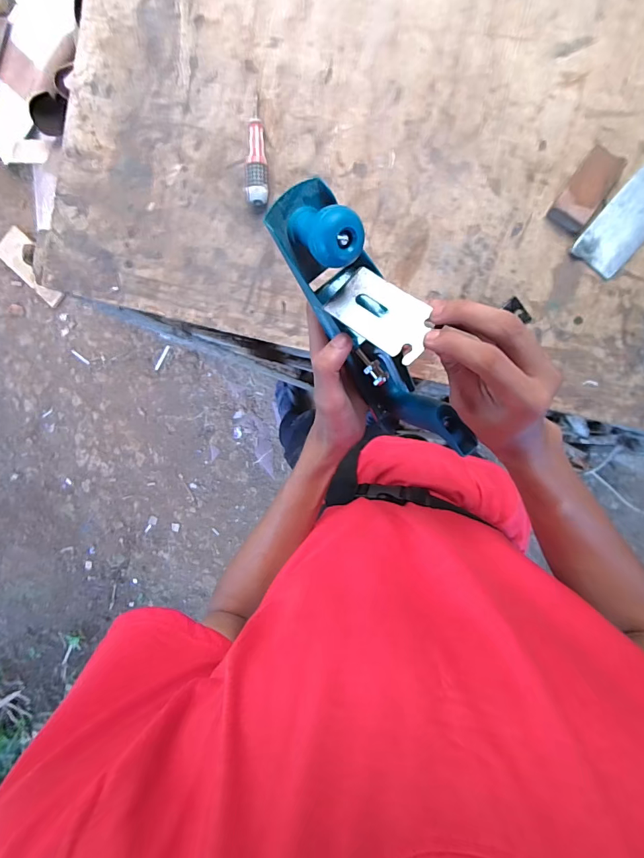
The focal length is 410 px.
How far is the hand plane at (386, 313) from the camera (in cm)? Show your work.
Opposite edges: (307, 179), (463, 455)
Physical span across the line of sight ~ 24.3 cm
Apparent span = sqrt((463 - 307)**2 + (455 - 179)**2) = 317 px
Distance = focal length * physical span / apparent span = 410 * 24.3 / 317 = 31.4 cm
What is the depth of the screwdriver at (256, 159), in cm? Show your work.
Opposite edges: (255, 96), (258, 209)
Physical span across the line of sight ~ 15.9 cm
Apparent span = sqrt((258 - 255)**2 + (209 - 96)**2) = 113 px
Distance = focal length * physical span / apparent span = 410 * 15.9 / 113 = 57.7 cm
